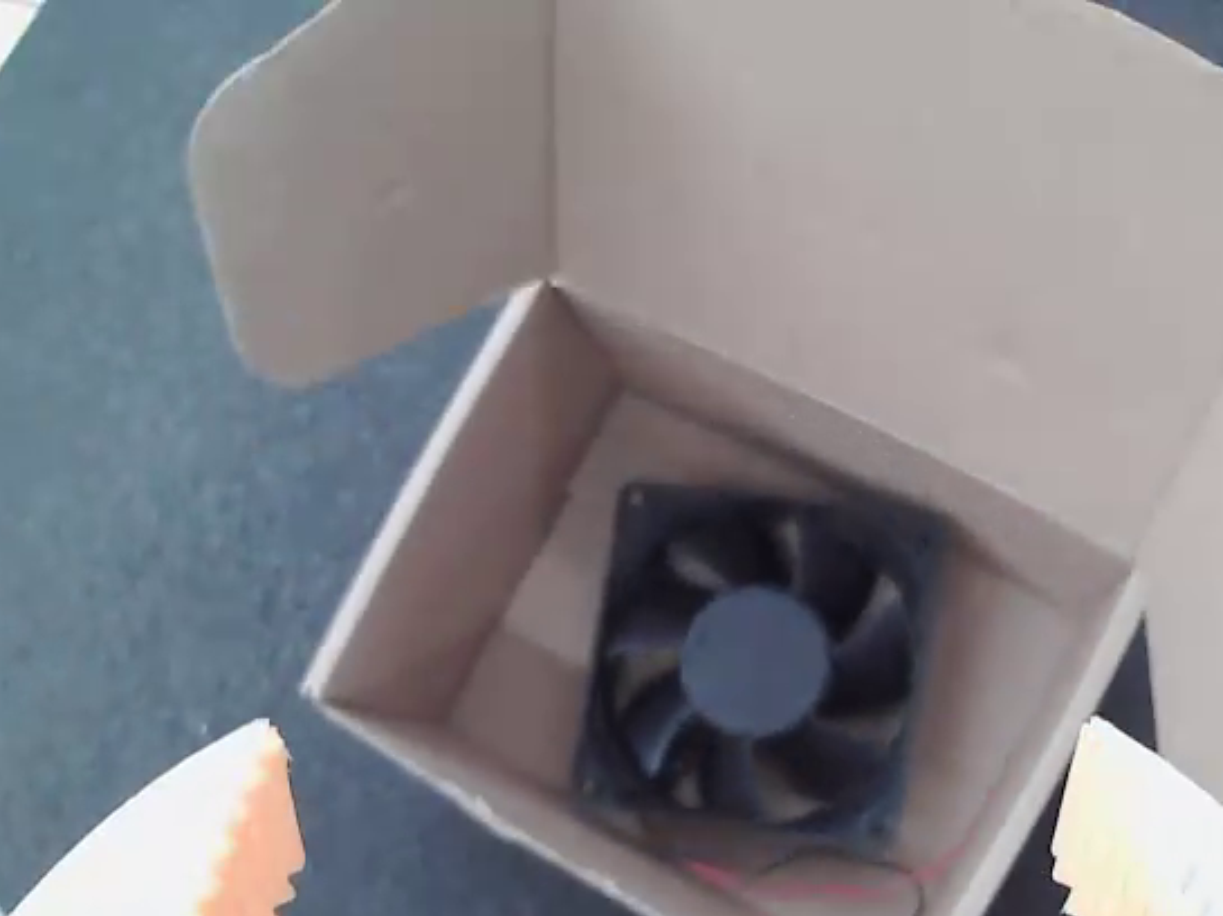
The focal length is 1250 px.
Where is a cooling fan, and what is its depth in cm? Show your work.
Location: (757, 661)
Endpoints: (599, 629), (921, 682)
Span in the image = √((921 − 599)² + (682 − 629)²) = 326 px
Physical span ≈ 9.1 cm
Depth = focal length × physical span ÷ span in the image = 1250 × 9.1 ÷ 326 = 34.9 cm
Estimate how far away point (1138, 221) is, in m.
0.208
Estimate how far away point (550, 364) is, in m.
0.335
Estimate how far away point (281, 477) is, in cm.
41.9
